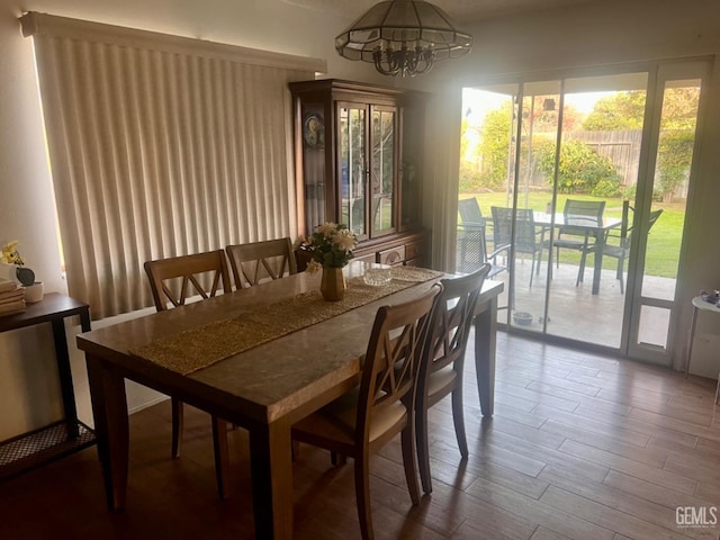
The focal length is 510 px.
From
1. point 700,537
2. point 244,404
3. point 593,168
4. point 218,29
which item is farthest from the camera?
point 593,168

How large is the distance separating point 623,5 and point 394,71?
6.93ft

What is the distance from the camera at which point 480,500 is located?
7.06 ft

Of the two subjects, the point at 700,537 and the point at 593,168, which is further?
the point at 593,168

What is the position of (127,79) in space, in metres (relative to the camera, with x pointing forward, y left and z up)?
(2.61, 1.19, 0.98)

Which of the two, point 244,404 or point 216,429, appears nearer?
point 244,404

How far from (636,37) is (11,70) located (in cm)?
354

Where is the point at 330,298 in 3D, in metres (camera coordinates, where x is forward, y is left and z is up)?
(2.38, 0.14, -0.13)

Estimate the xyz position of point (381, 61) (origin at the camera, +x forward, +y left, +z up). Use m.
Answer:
(2.12, -0.09, 0.87)

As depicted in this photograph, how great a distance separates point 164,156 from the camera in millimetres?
2824

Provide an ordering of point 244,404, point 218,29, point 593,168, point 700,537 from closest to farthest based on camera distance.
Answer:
1. point 244,404
2. point 700,537
3. point 218,29
4. point 593,168

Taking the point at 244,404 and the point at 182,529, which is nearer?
the point at 244,404

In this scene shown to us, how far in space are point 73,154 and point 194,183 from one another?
677mm

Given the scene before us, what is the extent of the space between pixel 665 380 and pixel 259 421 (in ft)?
9.66

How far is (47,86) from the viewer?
234 centimetres

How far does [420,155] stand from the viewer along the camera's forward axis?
4.32 meters

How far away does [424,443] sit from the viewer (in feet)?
7.15

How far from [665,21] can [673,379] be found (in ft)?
7.45

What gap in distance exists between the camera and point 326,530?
199 centimetres

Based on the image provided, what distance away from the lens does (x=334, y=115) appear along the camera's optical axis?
3.34 meters

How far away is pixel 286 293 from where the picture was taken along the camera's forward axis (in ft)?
8.42

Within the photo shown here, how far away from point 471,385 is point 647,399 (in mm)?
1026

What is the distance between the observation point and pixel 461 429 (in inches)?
95.7
